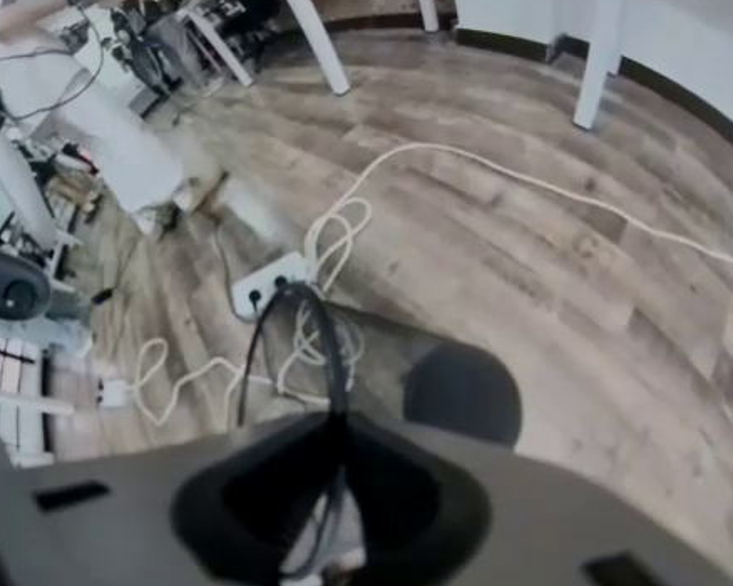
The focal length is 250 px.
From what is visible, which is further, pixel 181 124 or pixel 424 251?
pixel 181 124

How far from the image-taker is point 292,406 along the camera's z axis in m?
0.479

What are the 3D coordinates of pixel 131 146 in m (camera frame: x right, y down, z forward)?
(-0.797, -0.509, 0.569)

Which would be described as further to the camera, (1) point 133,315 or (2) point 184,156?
(2) point 184,156

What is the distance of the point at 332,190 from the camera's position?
2.294 feet

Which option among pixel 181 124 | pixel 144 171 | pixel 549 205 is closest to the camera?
pixel 549 205

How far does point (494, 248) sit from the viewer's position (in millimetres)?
506

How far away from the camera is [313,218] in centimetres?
67.9

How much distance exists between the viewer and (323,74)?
1.044 metres

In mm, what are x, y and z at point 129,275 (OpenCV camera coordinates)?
(-1205, -86, 961)

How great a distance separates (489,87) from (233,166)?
106.5 centimetres

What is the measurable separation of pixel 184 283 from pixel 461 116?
1091 millimetres

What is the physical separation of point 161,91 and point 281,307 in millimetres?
5110

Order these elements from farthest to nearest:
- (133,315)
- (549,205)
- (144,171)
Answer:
(133,315) > (144,171) > (549,205)

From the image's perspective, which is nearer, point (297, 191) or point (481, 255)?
point (481, 255)

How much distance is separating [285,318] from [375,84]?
99.4cm

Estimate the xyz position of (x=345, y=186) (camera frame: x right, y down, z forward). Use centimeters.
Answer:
(-5.7, -30.8, 68.9)

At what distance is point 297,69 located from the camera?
1197 millimetres

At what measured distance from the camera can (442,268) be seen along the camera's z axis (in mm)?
525

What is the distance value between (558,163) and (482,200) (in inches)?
9.74

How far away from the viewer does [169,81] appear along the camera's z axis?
2.799 metres

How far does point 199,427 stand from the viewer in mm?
552

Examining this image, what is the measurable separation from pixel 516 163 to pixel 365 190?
40.5 centimetres
